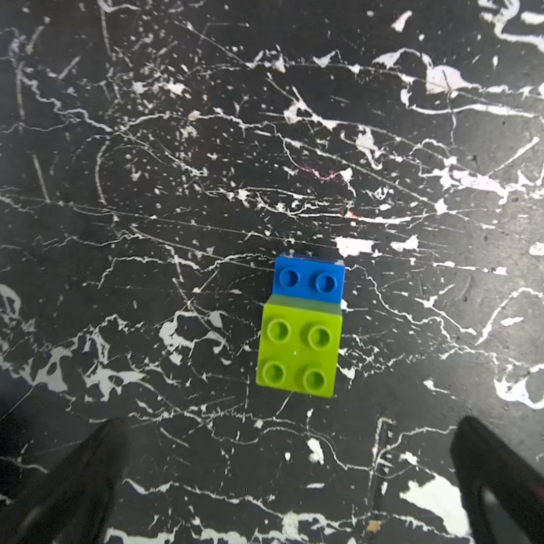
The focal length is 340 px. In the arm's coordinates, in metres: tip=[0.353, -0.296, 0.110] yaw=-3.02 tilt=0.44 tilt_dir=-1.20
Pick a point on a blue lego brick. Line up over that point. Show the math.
Blue lego brick: at (309, 279)
Where the gripper would land: (305, 378)
Offset right in the image: about 0.000 m
Offset up in the image: about 0.034 m
Image right, in the arm's axes = (cos(yaw), sin(yaw)) = (cos(-3.02), sin(-3.02)) = (-0.993, -0.121)
Image up, in the arm's axes = (-sin(yaw), cos(yaw)) = (0.121, -0.993)
Move = offset right * image right + offset up * image up = 0.000 * (-0.993, -0.121) + 0.034 * (0.121, -0.993) = (0.004, -0.034) m
Target = tip + move = (0.353, -0.296) + (0.004, -0.034) = (0.357, -0.330) m
Distance to move = sqrt(0.004^2 + (-0.034)^2) = 0.034 m
Lined up already (within 0.02 m)? 0.034 >= 0.02, so no
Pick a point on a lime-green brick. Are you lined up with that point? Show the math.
Lime-green brick: at (302, 323)
Where the gripper would land: (305, 378)
Offset right in the image: about -0.002 m
Offset up in the image: about 0.020 m
Image right, in the arm's axes = (cos(yaw), sin(yaw)) = (cos(-3.02), sin(-3.02)) = (-0.993, -0.121)
Image up, in the arm's axes = (-sin(yaw), cos(yaw)) = (0.121, -0.993)
Move = offset right * image right + offset up * image up = -0.002 * (-0.993, -0.121) + 0.020 * (0.121, -0.993) = (0.004, -0.020) m
Target = tip + move = (0.353, -0.296) + (0.004, -0.020) = (0.357, -0.316) m
Distance to move = sqrt(0.004^2 + (-0.020)^2) = 0.02040 m
Lined up (within 0.02 m)? 0.02040 >= 0.02, so no
